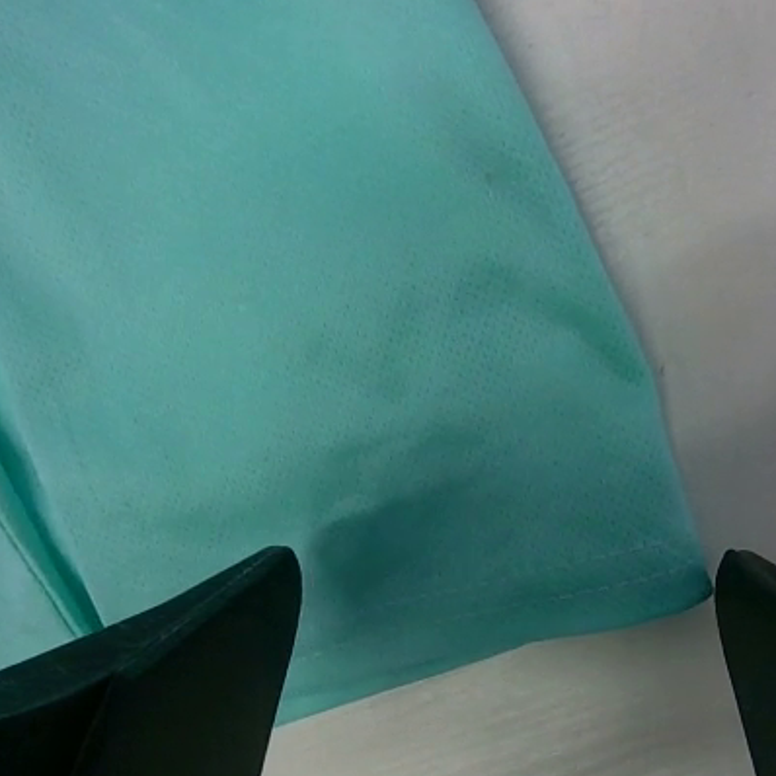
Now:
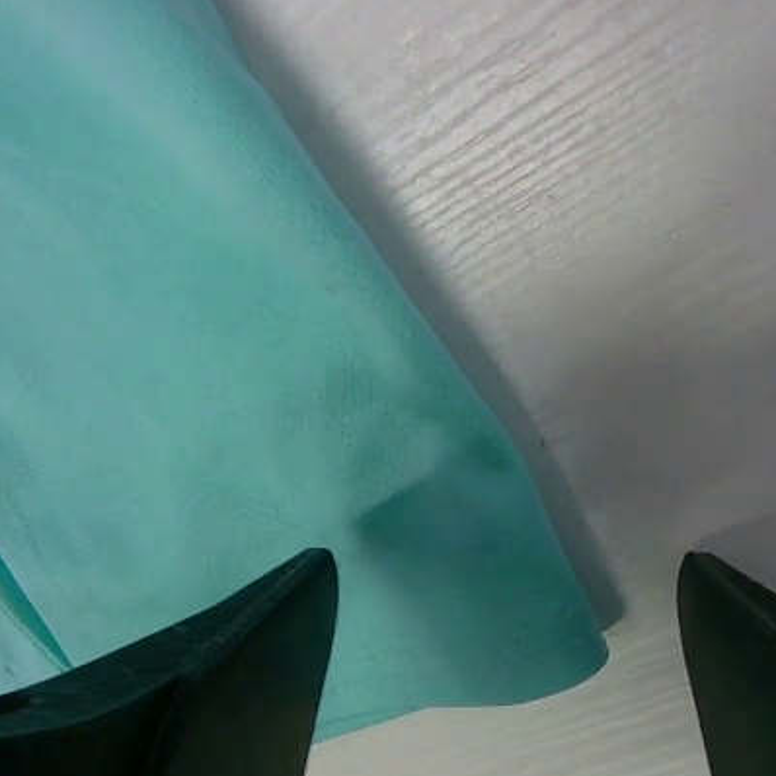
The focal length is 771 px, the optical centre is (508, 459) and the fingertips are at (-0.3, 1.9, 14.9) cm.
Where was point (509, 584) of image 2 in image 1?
[617, 507]
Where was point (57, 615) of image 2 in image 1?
[81, 523]
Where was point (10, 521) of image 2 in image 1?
[49, 409]
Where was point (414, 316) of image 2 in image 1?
[571, 212]
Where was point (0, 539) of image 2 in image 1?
[33, 428]
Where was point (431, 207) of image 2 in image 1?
[592, 121]
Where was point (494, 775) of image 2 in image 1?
[544, 744]
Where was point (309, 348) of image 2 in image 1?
[445, 242]
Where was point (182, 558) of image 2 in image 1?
[248, 466]
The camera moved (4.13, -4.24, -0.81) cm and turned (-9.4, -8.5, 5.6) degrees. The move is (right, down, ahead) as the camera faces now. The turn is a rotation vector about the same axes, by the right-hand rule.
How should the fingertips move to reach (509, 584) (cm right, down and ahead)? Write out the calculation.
Same point in image 1: (617, 507)
Lens distortion: small
With the camera's turn undone = (617, 507) rotated by (9.4, 8.5, -5.6) degrees = (736, 363)
Disparity in x = 736 - 509 = 227 px
Pixels from centre = 736 - 508 = 228 px
Depth = (focal length * move right - pixels from centre * move ahead) / disparity = (771 * 4.13 - 228 * (-0.81)) / 227 = (3184.23 - (-184.68)) / 227 = 3368.91 / 227 = 14.8 cm
Right of the camera = (x - centre x) * depth / focal length = (509 - 508) * 14.8 / 771 = 0.0 cm
Down from the camera = (y - centre y) * depth / focal length = (584 - 459) * 14.8 / 771 = 2.4 cm
From the fingertips = (right, down, depth) - fingertips = (0.0, 2.4, 14.8) - (-0.3, 1.9, 14.9) = (0.3, 0.5, -0.1) cm
Between the fingers? yes
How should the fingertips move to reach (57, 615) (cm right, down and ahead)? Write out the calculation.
Same point in image 1: (81, 523)
Lens distortion: small
With the camera's turn undone = (81, 523) rotated by (9.4, 8.5, -5.6) degrees = (223, 429)
Disparity in y = 429 - 615 = -186 px
Pixels from centre = 429 - 459 = -30 px
Depth = (focal length * move down - pixels from centre * move ahead) / disparity = (771 * (-4.24) - (-30) * (-0.81)) / (-186) = (-3269.04 - 24.3) / (-186) = -3293.34 / (-186) = 17.7 cm
Right of the camera = (x - centre x) * depth / focal length = (57 - 508) * 17.7 / 771 = -10.4 cm
Down from the camera = (y - centre y) * depth / focal length = (615 - 459) * 17.7 / 771 = 3.6 cm
From the fingertips = (right, down, depth) - fingertips = (-10.4, 3.6, 17.7) - (-0.3, 1.9, 14.9) = (-10.1, 1.7, 2.8) cm
Between the fingers? no
